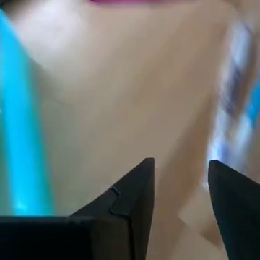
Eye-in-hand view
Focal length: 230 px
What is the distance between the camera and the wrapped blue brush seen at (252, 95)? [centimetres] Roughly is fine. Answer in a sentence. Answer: The camera is 25 cm from the wrapped blue brush seen at (252, 95).
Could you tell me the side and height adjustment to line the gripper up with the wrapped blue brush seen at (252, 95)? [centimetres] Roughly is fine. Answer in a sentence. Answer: The move is 9 cm to the right and 1 cm up.
